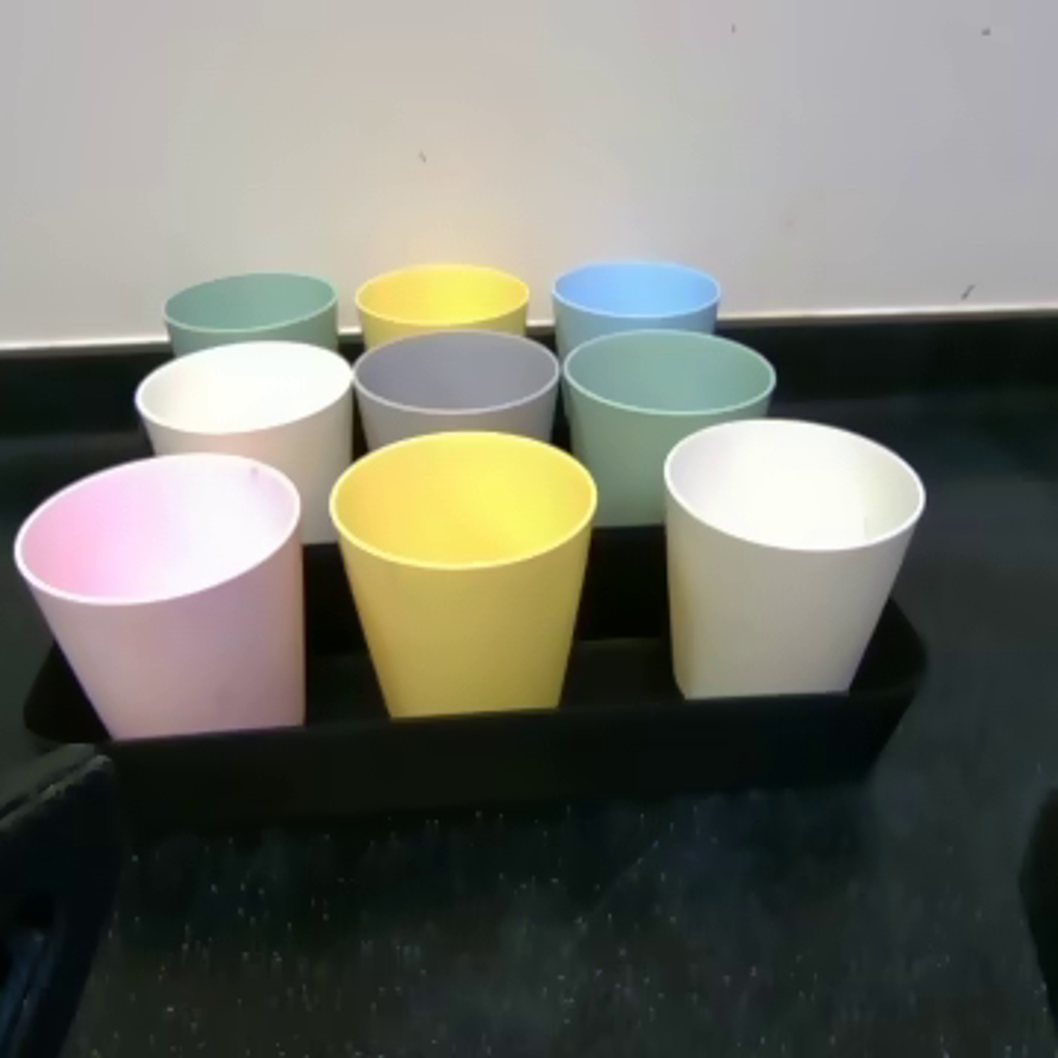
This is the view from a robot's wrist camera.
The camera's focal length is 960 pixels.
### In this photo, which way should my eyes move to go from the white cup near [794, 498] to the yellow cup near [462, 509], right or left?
left

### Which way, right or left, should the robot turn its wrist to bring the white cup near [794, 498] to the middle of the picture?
right

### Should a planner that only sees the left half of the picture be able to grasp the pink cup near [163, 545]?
yes

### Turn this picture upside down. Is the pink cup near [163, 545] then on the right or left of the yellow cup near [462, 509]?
right

